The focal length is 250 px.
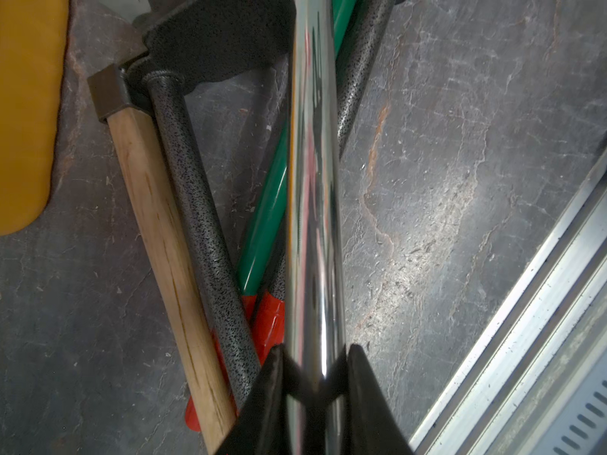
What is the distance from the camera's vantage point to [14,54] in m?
0.18

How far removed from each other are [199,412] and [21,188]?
20.0cm

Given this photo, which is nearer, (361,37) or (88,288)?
(361,37)

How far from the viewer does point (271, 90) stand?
20.7cm

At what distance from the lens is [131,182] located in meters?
0.19

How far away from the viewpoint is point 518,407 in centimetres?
20.8

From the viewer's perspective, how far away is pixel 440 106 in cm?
19.7

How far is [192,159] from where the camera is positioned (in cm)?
18.0

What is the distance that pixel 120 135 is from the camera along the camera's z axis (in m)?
0.19

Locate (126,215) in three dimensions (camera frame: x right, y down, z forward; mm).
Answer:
(-152, -10, 226)

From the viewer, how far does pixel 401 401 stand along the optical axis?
0.710ft

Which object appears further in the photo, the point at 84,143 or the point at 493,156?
the point at 84,143

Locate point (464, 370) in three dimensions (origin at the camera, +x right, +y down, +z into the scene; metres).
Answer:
(0.136, 0.113, 0.210)

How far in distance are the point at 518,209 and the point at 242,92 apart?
0.24 metres

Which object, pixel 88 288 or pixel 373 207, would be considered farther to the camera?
pixel 88 288

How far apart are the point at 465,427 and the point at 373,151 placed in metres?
0.23

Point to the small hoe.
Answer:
(313, 157)

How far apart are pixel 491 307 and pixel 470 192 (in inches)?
3.57
